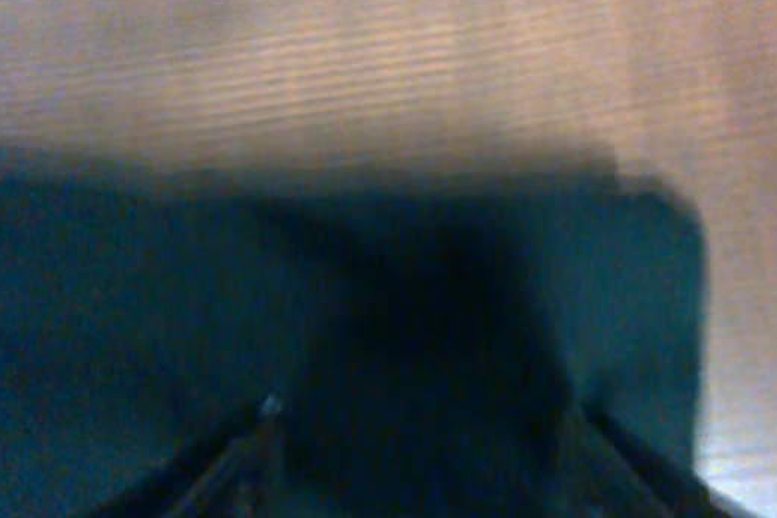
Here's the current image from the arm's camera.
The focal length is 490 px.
If I'm looking through this camera, how far away is the black cloth at (x=124, y=309) in mm?
Answer: 100
In image terms, is the black cloth at (x=124, y=309) left of the end effector? (Y/N)
Answer: Y
